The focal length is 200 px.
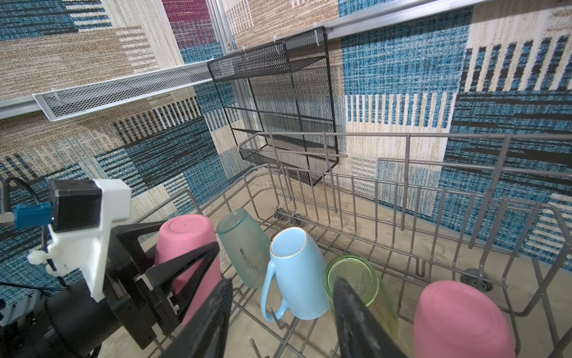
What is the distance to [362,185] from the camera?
0.563m

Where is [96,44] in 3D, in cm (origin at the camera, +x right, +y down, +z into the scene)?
(-45.6, -30.4, 49.2)

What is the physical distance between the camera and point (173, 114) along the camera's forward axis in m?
0.641

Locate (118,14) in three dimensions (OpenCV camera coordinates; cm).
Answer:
(-41.4, -38.0, 50.4)

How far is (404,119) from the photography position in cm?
41.9

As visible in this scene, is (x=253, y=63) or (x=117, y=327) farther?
(x=253, y=63)

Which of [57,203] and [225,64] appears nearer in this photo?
[57,203]

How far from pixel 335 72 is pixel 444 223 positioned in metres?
0.407

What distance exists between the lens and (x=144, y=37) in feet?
1.800

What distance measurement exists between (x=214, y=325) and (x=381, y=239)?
1.427 ft

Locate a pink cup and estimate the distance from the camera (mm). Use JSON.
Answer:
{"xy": [461, 319], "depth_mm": 172}

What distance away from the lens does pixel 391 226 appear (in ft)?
1.486

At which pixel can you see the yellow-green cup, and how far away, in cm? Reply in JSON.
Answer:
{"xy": [356, 276], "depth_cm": 23.5}

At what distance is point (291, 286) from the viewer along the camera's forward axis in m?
0.270

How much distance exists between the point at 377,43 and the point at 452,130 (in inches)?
8.25

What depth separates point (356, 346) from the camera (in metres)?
0.070

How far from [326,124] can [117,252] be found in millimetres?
492

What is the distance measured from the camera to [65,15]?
1.471 feet

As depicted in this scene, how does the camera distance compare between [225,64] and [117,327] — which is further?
[225,64]
